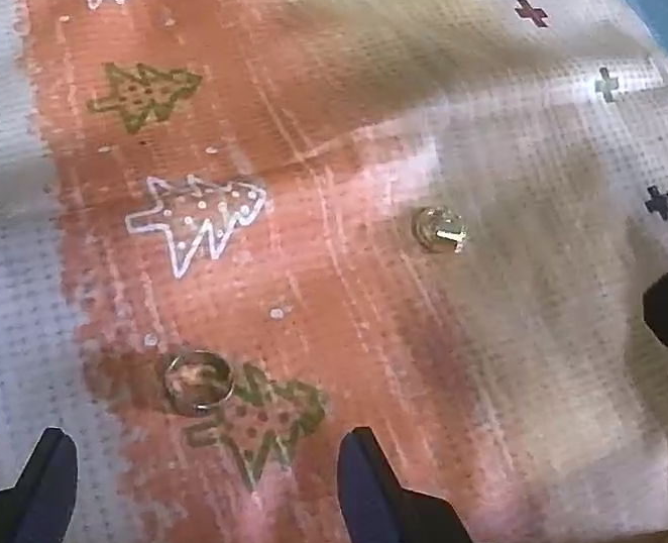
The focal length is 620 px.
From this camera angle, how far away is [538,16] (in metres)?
0.274

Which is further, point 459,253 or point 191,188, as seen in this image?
point 459,253

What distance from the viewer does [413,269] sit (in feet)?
0.669

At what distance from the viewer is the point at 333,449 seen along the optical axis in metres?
0.173

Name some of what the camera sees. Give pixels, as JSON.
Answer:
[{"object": "plain ring", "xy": [196, 382]}]

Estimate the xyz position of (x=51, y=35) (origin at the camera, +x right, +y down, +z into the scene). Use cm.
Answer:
(-10.8, -9.6, 21.6)

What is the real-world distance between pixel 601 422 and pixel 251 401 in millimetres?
120

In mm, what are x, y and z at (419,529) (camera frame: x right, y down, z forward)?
(14, 38, 88)

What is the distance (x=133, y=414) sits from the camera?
0.161 meters

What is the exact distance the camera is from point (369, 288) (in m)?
0.198

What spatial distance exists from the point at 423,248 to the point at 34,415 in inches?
5.24

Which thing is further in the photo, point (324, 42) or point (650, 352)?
point (324, 42)

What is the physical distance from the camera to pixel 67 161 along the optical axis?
193 mm

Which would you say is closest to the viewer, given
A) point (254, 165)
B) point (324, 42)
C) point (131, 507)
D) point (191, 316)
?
point (131, 507)

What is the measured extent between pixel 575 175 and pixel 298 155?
115 mm

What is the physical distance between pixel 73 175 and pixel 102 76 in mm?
50

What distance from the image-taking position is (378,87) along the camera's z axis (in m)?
0.225

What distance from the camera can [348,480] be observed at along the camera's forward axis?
0.114 metres
